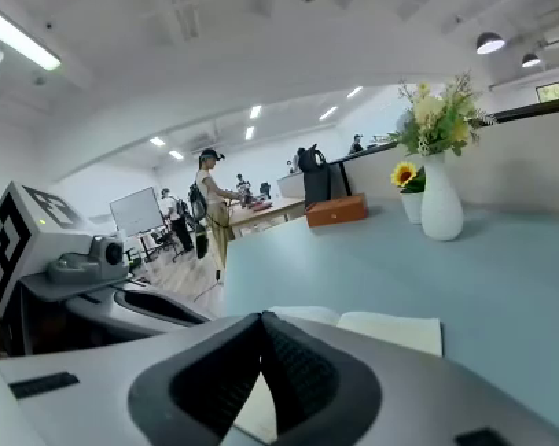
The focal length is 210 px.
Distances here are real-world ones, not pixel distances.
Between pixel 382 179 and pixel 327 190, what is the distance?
34.2cm

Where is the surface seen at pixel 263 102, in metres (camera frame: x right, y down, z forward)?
(-0.214, -1.699, 2.630)

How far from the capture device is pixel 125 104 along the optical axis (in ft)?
7.106

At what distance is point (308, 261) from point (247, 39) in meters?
3.347

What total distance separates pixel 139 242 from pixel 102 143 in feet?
7.188

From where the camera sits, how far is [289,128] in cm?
492.5

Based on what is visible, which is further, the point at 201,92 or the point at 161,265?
the point at 161,265

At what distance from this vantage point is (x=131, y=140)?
2.287m

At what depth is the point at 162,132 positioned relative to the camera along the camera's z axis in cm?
240.4

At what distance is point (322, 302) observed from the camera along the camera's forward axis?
1.255 ft

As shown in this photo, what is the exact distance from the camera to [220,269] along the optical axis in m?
2.570

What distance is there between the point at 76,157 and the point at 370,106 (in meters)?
6.341

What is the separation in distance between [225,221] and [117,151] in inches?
77.58

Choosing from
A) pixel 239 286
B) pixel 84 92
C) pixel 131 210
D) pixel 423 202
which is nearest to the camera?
pixel 423 202

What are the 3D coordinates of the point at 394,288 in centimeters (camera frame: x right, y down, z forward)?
(20.7, 11.9, 34.3)

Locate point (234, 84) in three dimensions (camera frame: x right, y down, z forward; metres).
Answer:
(-0.606, -1.924, 2.475)

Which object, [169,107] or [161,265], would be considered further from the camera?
[161,265]

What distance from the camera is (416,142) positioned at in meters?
0.387

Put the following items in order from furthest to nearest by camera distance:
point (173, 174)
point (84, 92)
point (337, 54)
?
point (173, 174) → point (337, 54) → point (84, 92)

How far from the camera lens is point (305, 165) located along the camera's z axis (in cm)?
144.8

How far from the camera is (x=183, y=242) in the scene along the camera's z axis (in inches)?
169.14

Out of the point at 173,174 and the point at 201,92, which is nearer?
the point at 201,92

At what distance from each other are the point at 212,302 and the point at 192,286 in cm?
69.1
